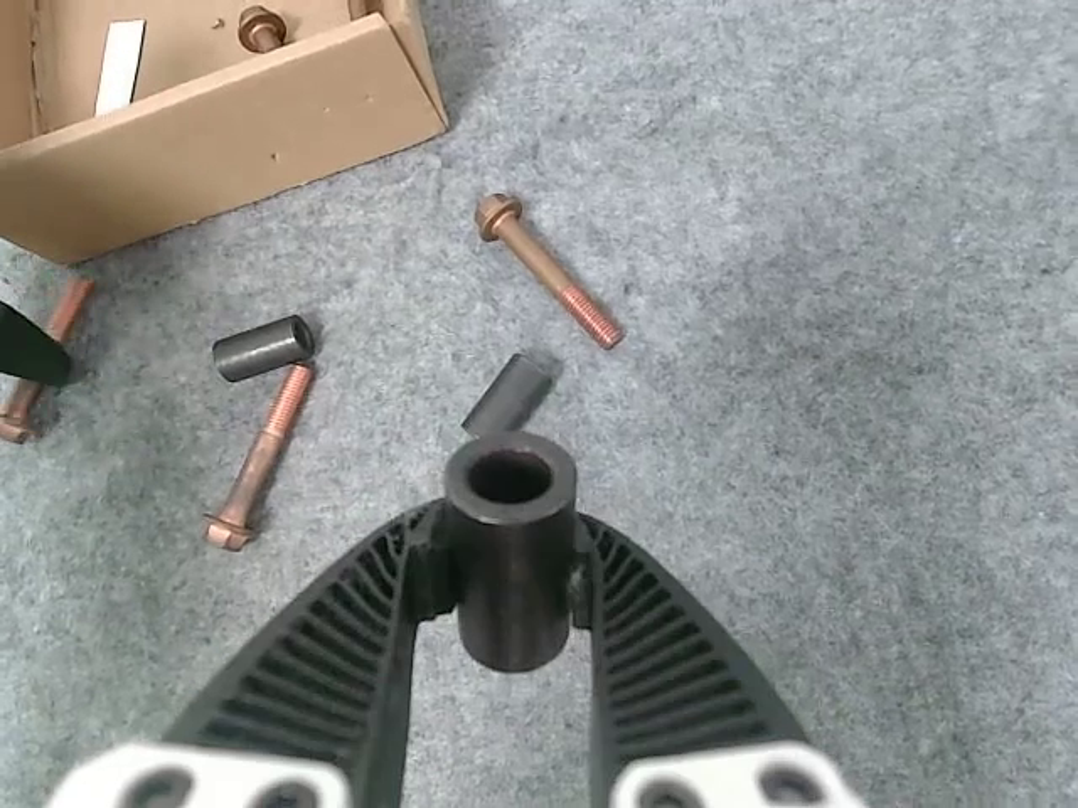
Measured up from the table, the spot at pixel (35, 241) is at 2 cm.
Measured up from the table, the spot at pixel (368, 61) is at 6 cm.
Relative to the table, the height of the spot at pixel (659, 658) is 18 cm.
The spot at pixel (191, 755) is 20 cm above the table.
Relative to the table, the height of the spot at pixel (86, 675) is 0 cm.
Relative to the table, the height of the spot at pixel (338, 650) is 18 cm.
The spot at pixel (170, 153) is 5 cm above the table.
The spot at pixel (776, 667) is 0 cm above the table.
